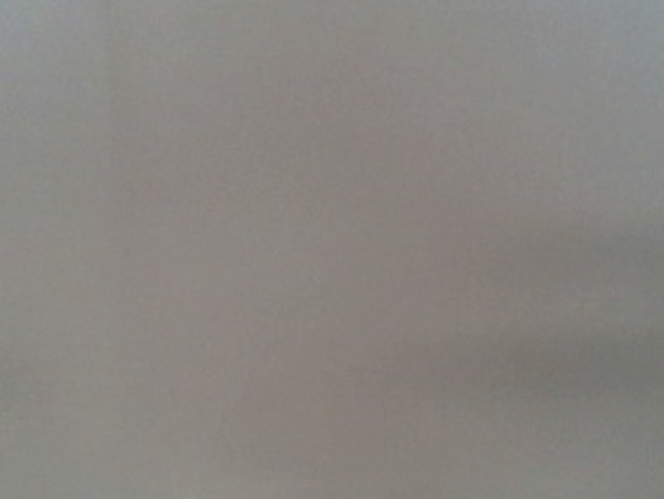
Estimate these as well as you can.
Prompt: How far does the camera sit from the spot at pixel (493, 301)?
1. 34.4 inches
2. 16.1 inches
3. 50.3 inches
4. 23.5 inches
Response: 4

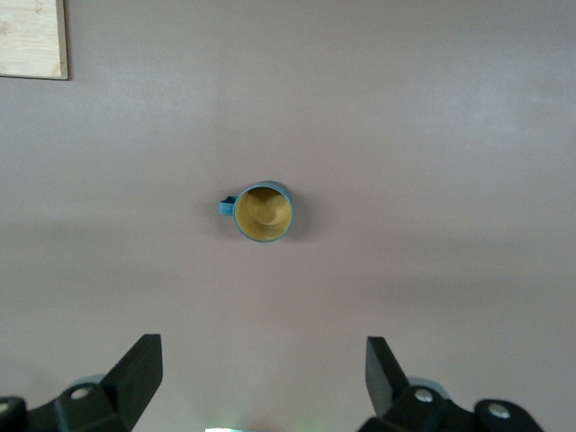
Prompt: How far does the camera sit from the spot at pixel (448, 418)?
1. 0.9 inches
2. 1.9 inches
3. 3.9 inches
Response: 3

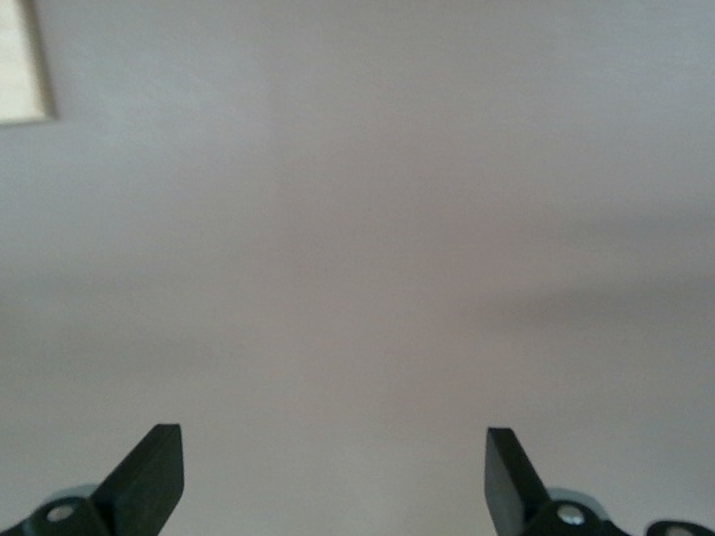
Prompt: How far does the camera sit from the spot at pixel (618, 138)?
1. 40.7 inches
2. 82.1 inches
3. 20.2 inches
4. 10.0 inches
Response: 3

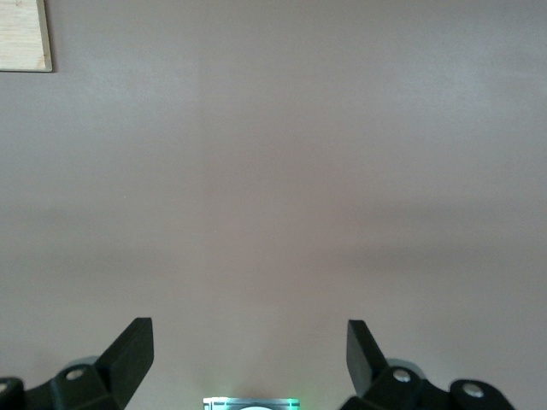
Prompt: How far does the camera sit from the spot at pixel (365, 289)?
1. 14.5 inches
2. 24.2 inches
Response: 2

